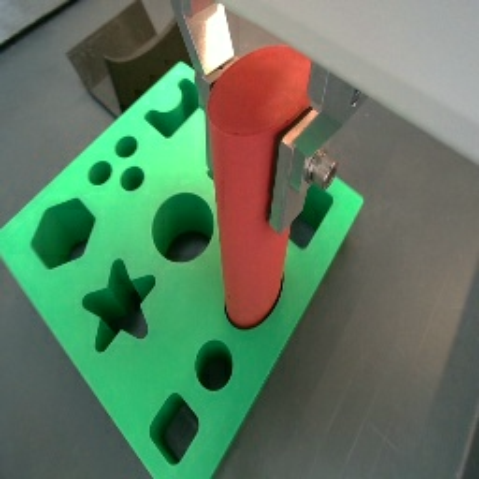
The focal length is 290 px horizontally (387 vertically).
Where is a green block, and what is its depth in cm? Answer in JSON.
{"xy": [148, 330], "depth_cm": 21.7}
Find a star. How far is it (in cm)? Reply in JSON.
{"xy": [116, 307], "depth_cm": 25.1}
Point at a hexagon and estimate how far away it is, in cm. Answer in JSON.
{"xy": [62, 234], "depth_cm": 27.8}
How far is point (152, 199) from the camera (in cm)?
26.0
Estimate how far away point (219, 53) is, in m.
0.133
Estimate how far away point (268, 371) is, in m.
0.206
